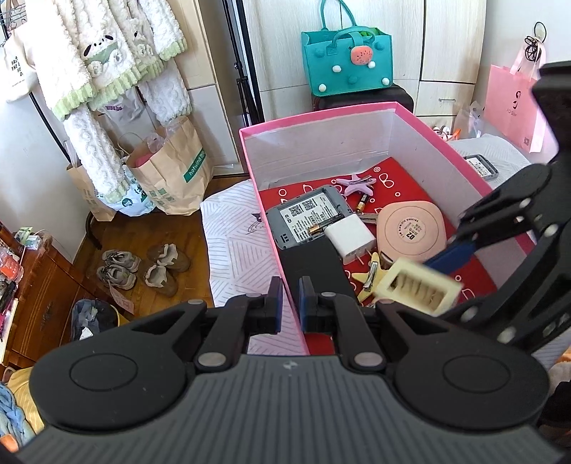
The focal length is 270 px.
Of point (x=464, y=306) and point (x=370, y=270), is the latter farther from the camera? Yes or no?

yes

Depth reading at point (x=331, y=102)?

82.8 cm

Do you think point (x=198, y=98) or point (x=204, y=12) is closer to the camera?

point (x=204, y=12)

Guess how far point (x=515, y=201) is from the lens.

13.6 cm

